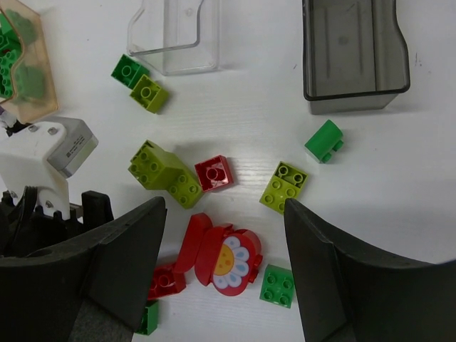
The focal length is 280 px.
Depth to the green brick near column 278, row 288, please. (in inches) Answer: Its depth is about 10.8 inches.
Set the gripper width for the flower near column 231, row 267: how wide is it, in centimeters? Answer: That'd be about 3.3 centimeters.
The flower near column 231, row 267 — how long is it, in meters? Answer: Best guess, 0.048 meters.
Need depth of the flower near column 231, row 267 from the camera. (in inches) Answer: About 10.9 inches from the camera.
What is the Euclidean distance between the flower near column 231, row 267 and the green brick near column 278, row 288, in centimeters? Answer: It's about 5.0 centimeters.
